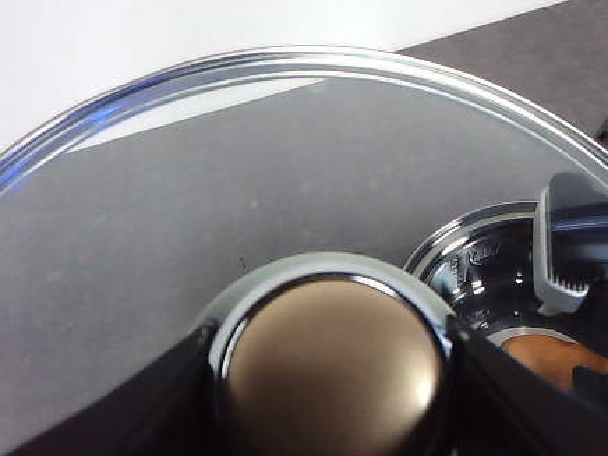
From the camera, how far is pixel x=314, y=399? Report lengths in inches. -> 4 in
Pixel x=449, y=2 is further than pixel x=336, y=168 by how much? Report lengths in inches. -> 5 in
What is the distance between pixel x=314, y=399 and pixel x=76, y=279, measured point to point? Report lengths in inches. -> 26 in
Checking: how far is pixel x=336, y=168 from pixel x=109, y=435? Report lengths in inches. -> 26 in
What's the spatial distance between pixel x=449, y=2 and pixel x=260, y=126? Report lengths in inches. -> 13 in
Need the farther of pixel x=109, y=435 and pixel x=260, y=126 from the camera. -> pixel x=260, y=126
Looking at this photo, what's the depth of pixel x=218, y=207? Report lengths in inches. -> 29 in
